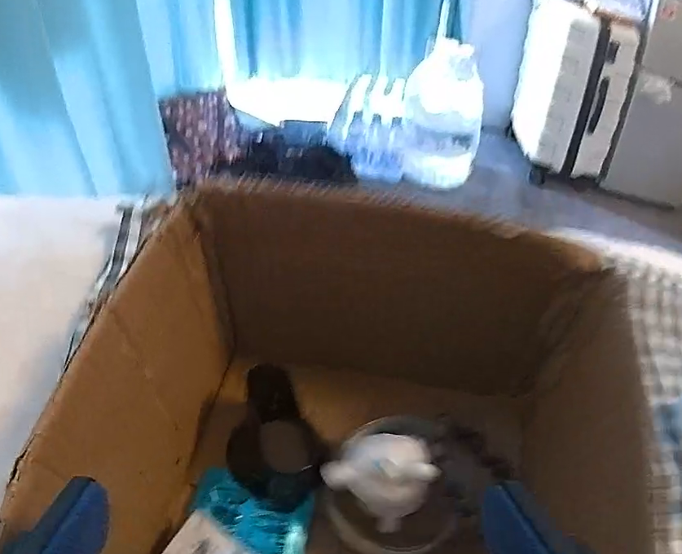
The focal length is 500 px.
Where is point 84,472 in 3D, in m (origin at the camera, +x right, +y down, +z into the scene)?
(-0.102, 0.076, 0.169)

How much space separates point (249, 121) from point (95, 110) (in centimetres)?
73.9

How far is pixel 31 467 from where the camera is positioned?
13.6 centimetres

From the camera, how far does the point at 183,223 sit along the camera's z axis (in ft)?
0.769

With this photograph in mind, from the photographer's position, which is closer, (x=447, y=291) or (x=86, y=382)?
(x=86, y=382)

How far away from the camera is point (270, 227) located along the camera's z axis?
0.820 feet

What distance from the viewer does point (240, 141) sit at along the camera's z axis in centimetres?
148.8

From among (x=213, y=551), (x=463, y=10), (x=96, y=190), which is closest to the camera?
(x=213, y=551)

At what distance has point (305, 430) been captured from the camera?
0.266 meters

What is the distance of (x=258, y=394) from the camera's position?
0.276m

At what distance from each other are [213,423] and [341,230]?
0.147 metres

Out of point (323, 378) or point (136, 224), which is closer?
point (323, 378)

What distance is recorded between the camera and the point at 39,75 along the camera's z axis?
27.73 inches

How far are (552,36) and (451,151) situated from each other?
0.538 metres

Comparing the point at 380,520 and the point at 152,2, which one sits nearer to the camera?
the point at 380,520

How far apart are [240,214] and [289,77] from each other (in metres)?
1.885

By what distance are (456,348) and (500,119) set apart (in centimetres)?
183.4

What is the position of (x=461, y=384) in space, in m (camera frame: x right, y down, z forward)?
(0.079, 0.068, 0.315)

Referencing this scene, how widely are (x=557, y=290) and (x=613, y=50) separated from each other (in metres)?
1.459

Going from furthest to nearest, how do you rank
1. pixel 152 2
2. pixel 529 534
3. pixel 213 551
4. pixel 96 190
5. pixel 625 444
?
1. pixel 152 2
2. pixel 96 190
3. pixel 213 551
4. pixel 625 444
5. pixel 529 534

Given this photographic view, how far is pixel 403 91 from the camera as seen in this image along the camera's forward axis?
158.5 cm

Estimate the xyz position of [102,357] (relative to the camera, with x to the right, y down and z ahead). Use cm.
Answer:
(-9.4, 3.0, 18.0)

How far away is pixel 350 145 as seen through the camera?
1509 millimetres
